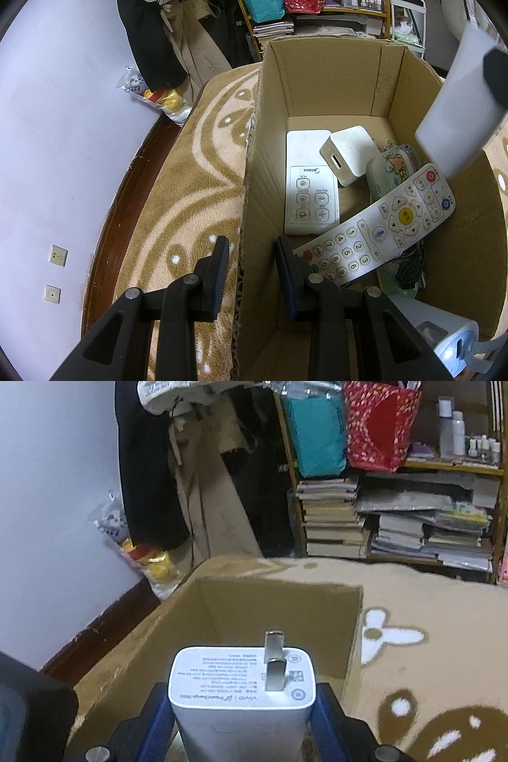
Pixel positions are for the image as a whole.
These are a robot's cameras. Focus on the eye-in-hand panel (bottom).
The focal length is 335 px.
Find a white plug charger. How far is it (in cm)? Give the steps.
Position in the image: (242, 704)
Opposite edges: (176, 721), (316, 697)
Size in the image = sqrt((316 - 176)^2 + (721 - 697)^2) = 142 px
Actual size: about 4.8 cm
Distance from the camera = focal length * actual size / size in the image = 335 * 4.8 / 142 = 11.3 cm
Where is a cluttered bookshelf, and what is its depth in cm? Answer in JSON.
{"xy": [395, 462], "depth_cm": 76.9}
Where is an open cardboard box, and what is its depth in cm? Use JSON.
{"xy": [280, 598], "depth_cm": 26.2}
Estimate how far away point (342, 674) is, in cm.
28.9
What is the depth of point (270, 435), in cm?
104.7
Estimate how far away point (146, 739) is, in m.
0.08
